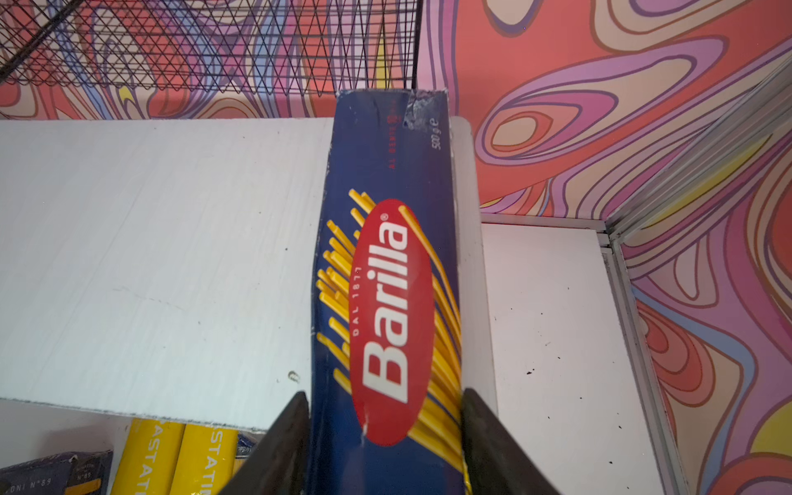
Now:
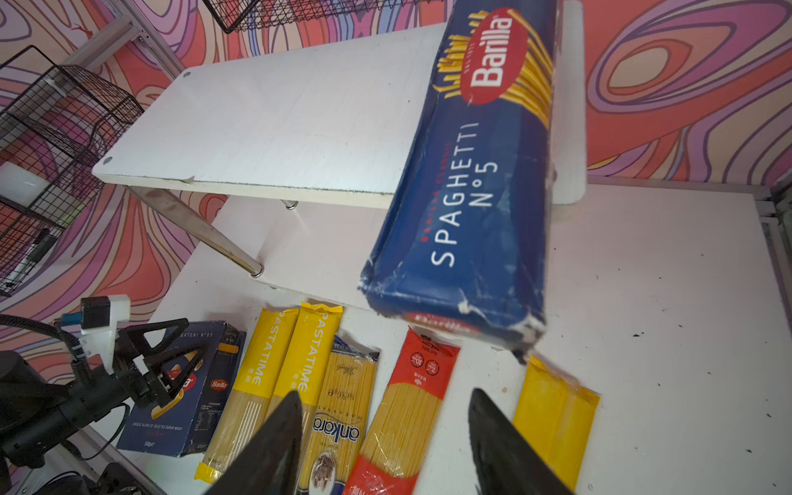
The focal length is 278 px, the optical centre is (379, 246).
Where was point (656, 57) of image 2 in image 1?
[527, 124]
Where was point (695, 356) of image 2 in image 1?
[571, 383]
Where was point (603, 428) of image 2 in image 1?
hidden
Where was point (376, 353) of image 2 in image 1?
hidden
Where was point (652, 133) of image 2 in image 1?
[527, 182]
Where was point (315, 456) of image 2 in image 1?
out of view
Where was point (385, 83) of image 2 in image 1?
[255, 208]
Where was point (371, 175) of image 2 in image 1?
[239, 386]
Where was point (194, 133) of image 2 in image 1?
out of view
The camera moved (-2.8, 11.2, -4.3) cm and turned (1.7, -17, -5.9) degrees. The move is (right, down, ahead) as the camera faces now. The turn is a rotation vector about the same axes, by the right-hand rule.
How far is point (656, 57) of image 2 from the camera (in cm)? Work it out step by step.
Same point in image 1: (527, 124)
Lens distortion: small, but non-square pixels can throw off triangulation
Depth ≈ 37.9 cm
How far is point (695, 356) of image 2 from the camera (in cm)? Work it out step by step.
Same point in image 1: (571, 383)
Lens distortion: small, but non-square pixels can throw off triangulation
Depth ≈ 36.5 cm
